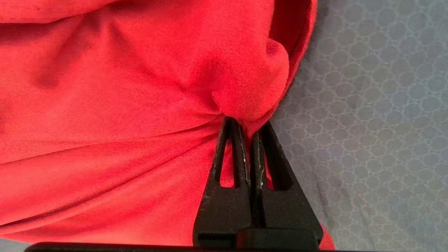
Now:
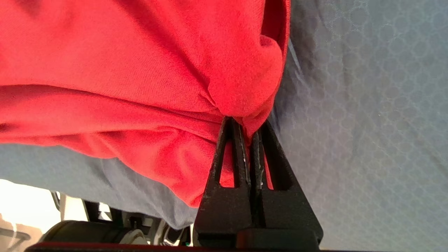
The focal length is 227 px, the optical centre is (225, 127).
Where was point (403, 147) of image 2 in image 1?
out of view
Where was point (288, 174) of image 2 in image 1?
on the gripper
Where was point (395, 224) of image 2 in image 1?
out of view
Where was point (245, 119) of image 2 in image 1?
on the gripper
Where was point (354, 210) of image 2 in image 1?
out of view
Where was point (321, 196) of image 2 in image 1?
out of view
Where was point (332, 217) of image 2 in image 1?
out of view
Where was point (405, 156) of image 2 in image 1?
out of view
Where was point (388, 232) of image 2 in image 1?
out of view
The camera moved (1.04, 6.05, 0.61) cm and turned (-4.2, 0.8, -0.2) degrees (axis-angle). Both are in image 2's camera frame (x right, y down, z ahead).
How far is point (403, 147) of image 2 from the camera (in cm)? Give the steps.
In image 1: out of view, so can't triangulate
Depth by eye ≈ 12.5 cm
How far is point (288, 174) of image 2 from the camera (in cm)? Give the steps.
In image 1: it moves with the camera, so can't triangulate
Depth by eye ≈ 9.0 cm
